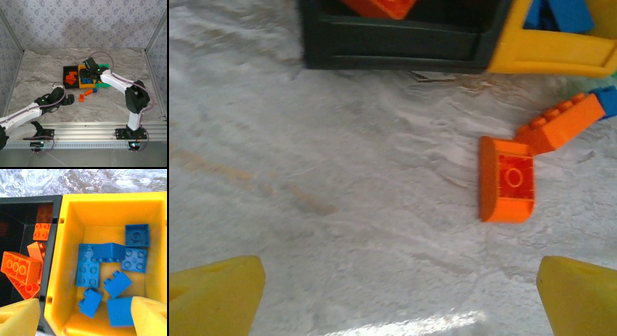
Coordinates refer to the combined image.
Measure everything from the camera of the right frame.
What lateral correction lines the TCP up with the short orange brick at pixel (x=507, y=180)?
Answer: right: 74 mm
Find how much the long orange brick at pixel (x=559, y=122) is above or below the end effector axis, per the wrist camera.
Answer: up: 17 mm
Distance from the jaw tips to the long orange brick at pixel (x=559, y=122) along the approach axis?
Answer: 124 mm
For alignment with the long orange brick at pixel (x=559, y=122), what lateral step should the arm take?
Answer: right: 115 mm
Forward distance along the approach axis, fingertips to the short orange brick at pixel (x=507, y=180)?
Answer: 99 mm
